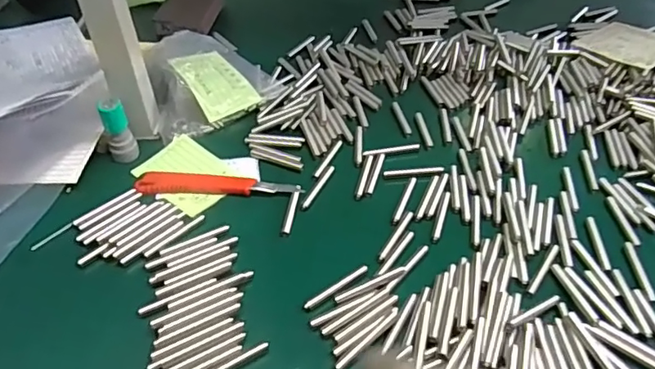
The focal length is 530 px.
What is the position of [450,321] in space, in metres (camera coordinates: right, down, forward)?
(0.088, 0.097, 0.382)

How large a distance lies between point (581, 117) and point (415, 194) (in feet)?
0.751

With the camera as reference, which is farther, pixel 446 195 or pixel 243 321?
pixel 446 195

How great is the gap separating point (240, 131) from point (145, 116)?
0.313 feet

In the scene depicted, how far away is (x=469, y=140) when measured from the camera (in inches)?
21.40

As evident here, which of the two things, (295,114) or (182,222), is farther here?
(295,114)

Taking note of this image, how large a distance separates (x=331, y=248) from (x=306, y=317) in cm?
6.9

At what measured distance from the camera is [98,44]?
1.605 feet

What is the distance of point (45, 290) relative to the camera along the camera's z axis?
1.416 feet

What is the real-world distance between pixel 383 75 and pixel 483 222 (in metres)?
0.252

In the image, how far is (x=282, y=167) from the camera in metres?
0.527

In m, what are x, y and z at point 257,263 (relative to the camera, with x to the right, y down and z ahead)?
(-0.056, 0.063, 0.440)

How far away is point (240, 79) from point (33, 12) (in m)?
0.404

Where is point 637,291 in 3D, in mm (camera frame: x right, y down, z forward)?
(236, 81, 399)

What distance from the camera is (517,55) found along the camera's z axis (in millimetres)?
645

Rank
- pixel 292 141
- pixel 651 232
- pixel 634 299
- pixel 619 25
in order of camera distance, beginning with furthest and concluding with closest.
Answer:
pixel 619 25 → pixel 292 141 → pixel 651 232 → pixel 634 299

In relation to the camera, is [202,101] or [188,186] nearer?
[188,186]

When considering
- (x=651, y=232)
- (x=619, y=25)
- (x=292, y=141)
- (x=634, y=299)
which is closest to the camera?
(x=634, y=299)

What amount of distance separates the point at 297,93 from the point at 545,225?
0.988 feet

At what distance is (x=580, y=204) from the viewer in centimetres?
47.2

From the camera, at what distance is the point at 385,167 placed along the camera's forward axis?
20.49 inches

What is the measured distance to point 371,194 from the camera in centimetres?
49.3

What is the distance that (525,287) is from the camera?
41.0cm
